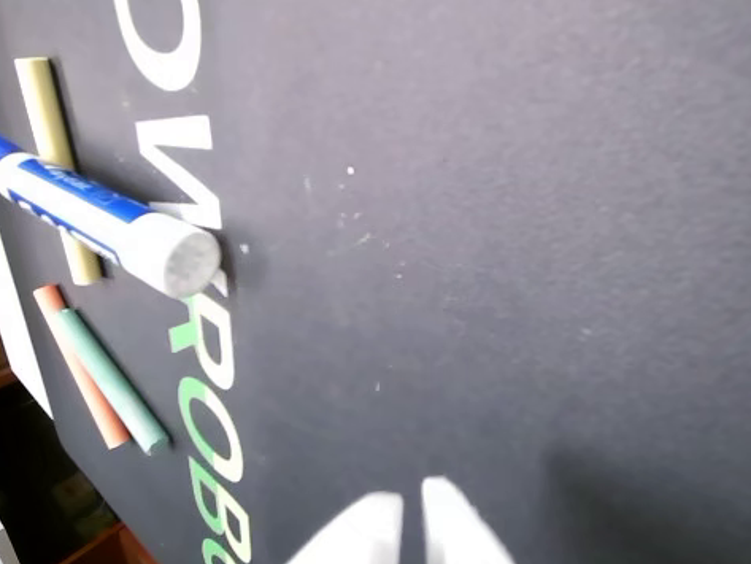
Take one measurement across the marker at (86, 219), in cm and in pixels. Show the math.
True span ≈ 1.7 cm
Edge pixels: (77, 239), (102, 184)
Span in the image = √((102 - 77)² + (239 - 184)²) = 60 px
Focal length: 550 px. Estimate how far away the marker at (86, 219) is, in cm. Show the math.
Distance = focal length · true span / span in the image = 550 · 1.7 / 60 = 15.6 cm
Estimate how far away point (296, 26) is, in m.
0.104
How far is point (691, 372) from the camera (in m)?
0.075
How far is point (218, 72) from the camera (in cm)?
12.4
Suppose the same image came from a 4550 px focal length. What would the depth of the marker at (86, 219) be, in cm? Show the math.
Distance = focal length · true span / span in the image = 4550 · 1.7 / 60 = 128.9 cm
